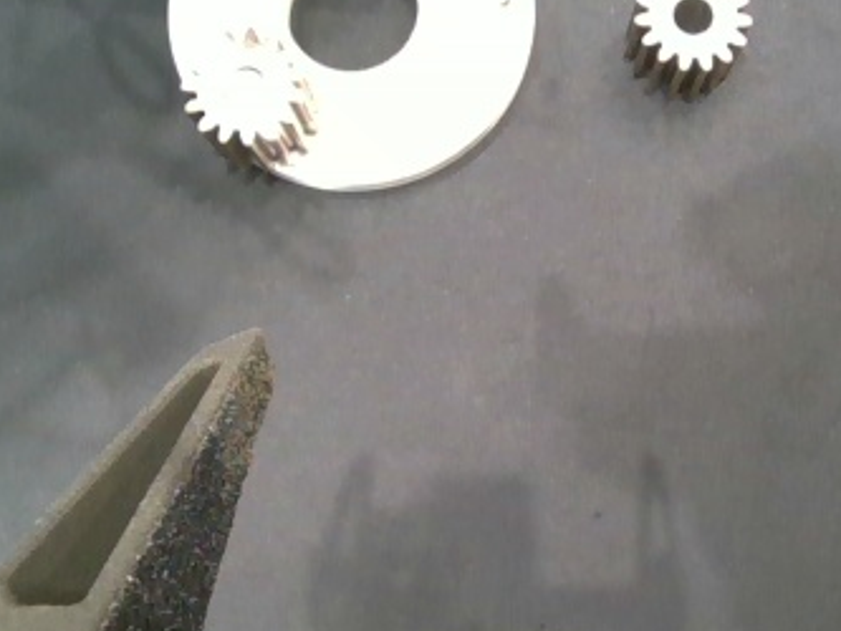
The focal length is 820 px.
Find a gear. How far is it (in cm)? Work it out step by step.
Pixel: (688, 23)
Opposite edges: (638, 0), (738, 54)
Apparent span = √((738 − 638)² + (54 − 0)²) = 114 px
Real span ≈ 4.1 cm
Distance from the camera = focal length × real span ÷ apparent span = 820 × 4.1 ÷ 114 = 29.5 cm
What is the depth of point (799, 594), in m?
0.30
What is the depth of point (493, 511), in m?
0.30
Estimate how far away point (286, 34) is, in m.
0.30
